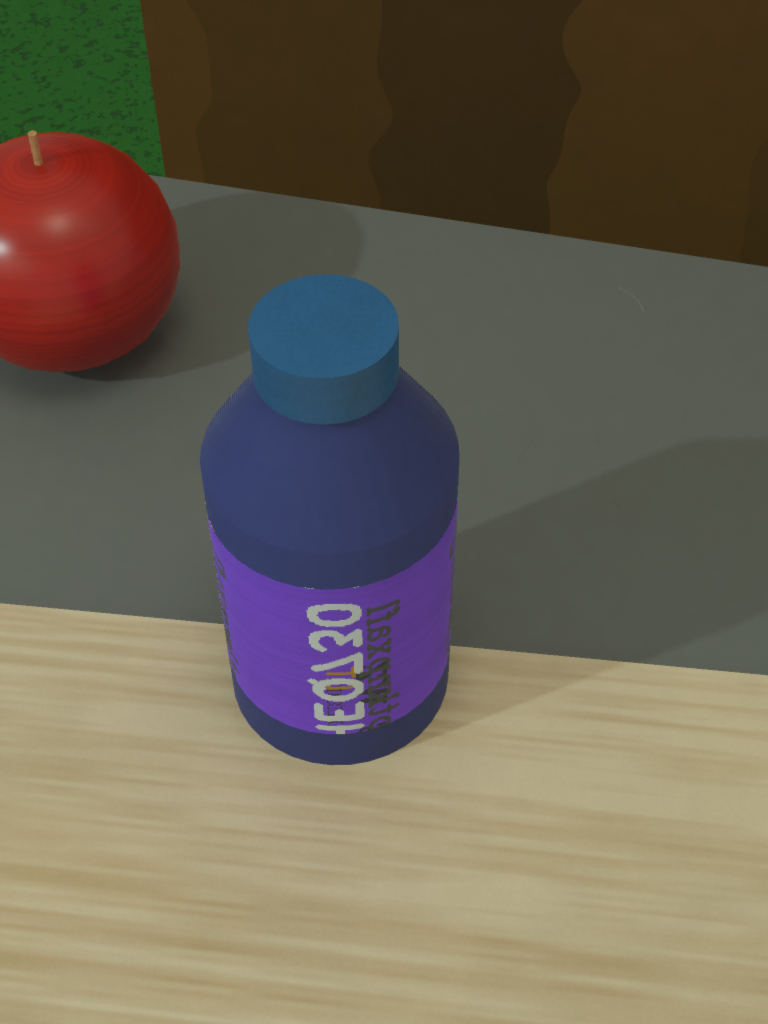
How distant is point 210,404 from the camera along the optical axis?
0.458 metres

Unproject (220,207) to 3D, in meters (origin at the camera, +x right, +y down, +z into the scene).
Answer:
(-0.057, -0.106, 0.518)

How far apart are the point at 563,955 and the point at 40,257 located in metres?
0.233

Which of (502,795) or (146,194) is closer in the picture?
(502,795)

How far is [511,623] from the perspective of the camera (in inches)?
15.93

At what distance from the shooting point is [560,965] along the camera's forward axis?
340mm

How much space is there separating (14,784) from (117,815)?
0.092 feet

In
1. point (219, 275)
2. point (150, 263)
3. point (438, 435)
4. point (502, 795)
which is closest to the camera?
point (438, 435)

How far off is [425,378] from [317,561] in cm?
16.5

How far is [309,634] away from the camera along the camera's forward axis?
13.02 inches

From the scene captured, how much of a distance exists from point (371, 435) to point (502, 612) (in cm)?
11.8

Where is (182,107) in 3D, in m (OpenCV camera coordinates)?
(-0.104, -0.208, 0.769)

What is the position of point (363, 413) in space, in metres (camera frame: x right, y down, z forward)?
(-0.004, -0.020, 0.298)

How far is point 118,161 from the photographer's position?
1.432 ft

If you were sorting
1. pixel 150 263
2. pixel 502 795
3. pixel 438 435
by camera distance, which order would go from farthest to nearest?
1. pixel 150 263
2. pixel 502 795
3. pixel 438 435

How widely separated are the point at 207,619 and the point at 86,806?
0.208 ft

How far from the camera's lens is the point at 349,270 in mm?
497

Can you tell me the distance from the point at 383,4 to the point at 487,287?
26.4 centimetres

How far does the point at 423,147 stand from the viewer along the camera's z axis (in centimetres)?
75.2

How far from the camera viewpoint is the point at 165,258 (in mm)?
440

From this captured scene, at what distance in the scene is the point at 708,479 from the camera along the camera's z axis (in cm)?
43.7

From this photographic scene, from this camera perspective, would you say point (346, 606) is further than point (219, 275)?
No

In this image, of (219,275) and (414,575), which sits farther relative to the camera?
(219,275)
